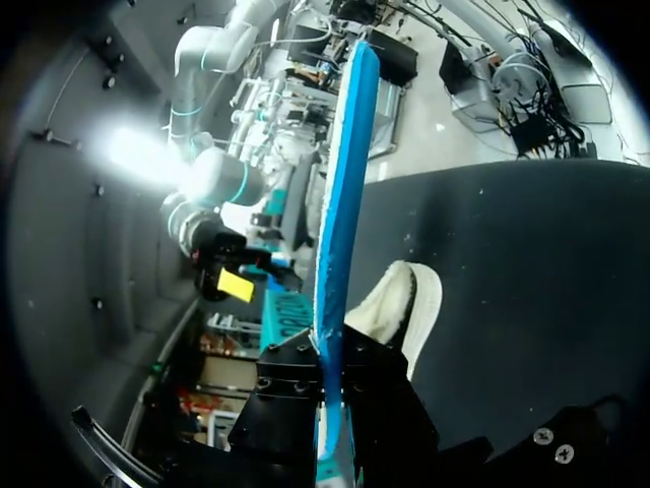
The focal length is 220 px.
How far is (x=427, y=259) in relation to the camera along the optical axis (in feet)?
0.885

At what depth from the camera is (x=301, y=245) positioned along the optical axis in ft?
4.729

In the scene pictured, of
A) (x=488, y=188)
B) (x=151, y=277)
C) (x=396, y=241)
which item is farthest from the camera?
(x=151, y=277)

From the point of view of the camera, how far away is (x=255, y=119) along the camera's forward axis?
1205 mm

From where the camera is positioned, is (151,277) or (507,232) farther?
(151,277)

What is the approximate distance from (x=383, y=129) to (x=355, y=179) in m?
2.107

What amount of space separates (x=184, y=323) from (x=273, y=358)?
4.869m

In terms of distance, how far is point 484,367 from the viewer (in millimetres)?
149

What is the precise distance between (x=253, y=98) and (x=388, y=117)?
12.564ft

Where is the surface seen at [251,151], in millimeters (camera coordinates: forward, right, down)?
(2025, -863, -1058)

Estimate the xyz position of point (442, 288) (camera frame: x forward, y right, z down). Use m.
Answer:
(0.235, 0.135, 0.046)

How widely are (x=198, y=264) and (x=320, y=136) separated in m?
3.345

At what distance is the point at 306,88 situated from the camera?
63.38 inches

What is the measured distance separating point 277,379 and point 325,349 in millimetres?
24

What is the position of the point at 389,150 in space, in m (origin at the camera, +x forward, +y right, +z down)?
(1.730, 0.517, -0.889)

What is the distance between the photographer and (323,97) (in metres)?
1.698

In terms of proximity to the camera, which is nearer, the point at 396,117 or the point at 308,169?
the point at 308,169

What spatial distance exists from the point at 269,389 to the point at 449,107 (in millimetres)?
1649

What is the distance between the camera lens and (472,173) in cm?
20.6

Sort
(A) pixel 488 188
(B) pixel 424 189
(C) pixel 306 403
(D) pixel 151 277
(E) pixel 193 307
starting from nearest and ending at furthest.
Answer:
1. (C) pixel 306 403
2. (A) pixel 488 188
3. (B) pixel 424 189
4. (D) pixel 151 277
5. (E) pixel 193 307

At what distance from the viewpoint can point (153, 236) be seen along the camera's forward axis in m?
3.006

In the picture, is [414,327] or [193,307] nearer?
[414,327]

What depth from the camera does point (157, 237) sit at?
315.5 centimetres
